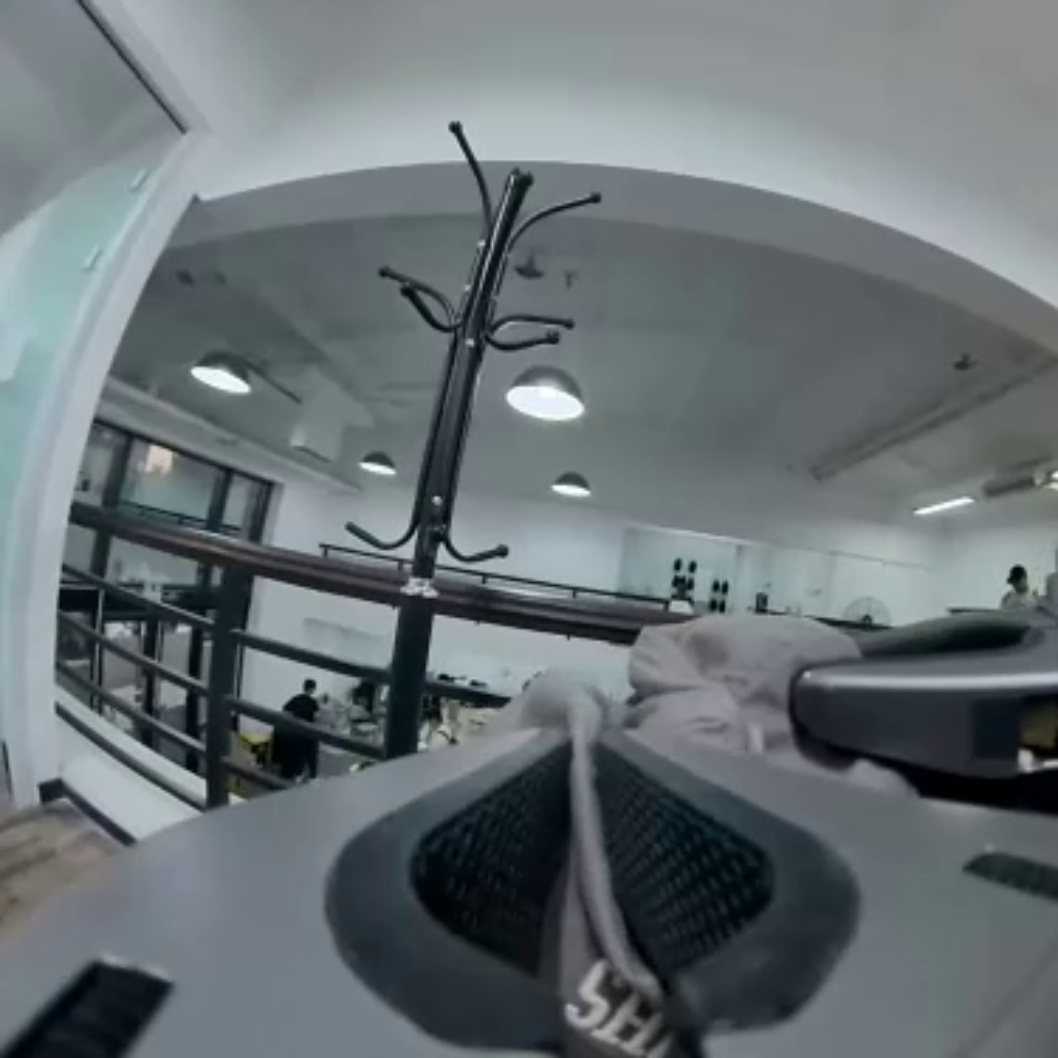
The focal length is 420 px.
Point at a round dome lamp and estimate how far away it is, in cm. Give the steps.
Position in the image: (545, 393)
Edge pixels: (506, 394), (579, 394)
Size in the image = 579 - 506 = 73 px
Physical size ≈ 47.2 cm
Depth = focal length * physical size / size in the image = 420 * 47.2 / 73 = 271.6 cm
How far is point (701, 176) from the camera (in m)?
0.956
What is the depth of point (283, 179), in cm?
102.1
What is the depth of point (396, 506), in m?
5.819
